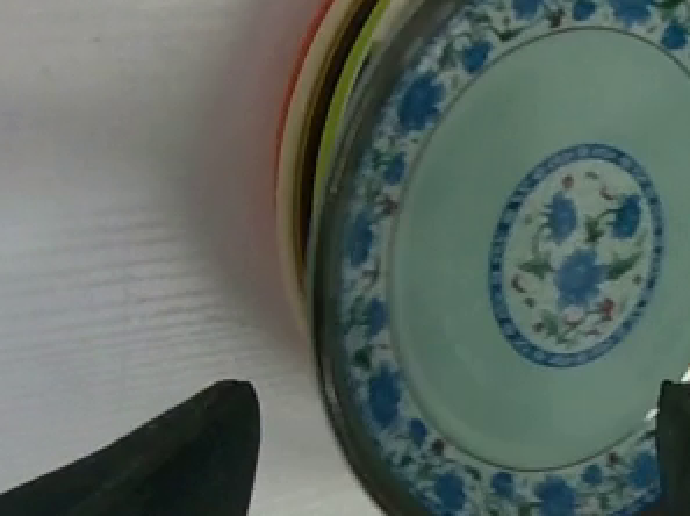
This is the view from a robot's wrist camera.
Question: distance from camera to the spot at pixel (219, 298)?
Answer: 0.224m

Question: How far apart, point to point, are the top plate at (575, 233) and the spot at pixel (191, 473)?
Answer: 0.118m

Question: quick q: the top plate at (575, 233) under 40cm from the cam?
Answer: Yes

